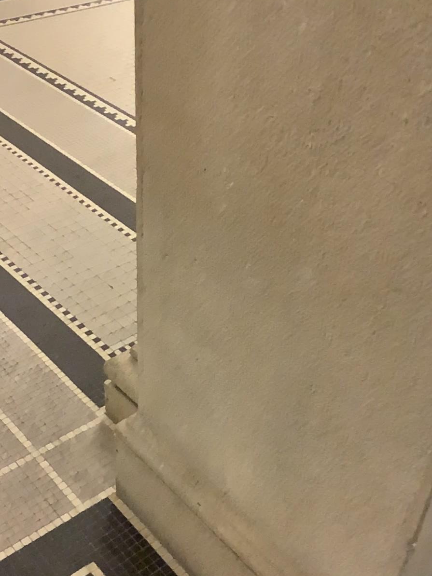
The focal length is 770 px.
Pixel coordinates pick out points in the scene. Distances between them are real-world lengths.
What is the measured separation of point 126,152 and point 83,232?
595mm

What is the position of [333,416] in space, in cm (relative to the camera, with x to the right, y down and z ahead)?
(17, 18, 109)

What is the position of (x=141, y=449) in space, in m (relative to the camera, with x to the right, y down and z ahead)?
(-0.16, 0.34, 1.58)

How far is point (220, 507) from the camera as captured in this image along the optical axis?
4.64 feet

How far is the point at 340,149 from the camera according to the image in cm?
90

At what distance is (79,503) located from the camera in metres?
1.70

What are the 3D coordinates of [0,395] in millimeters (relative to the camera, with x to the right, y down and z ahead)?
(-565, 280, 1970)

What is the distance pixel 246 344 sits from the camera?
1.19 meters

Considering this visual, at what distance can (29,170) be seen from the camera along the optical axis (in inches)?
117

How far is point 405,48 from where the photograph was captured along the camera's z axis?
0.79 m

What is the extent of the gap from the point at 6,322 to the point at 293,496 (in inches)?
48.8

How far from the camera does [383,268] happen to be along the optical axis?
3.01 feet

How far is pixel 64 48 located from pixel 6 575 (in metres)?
3.17

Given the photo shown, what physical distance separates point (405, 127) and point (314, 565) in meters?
0.76

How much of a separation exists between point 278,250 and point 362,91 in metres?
0.27

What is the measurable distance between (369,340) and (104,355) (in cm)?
118

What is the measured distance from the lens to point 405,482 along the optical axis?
1.02 meters

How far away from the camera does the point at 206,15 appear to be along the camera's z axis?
3.24ft
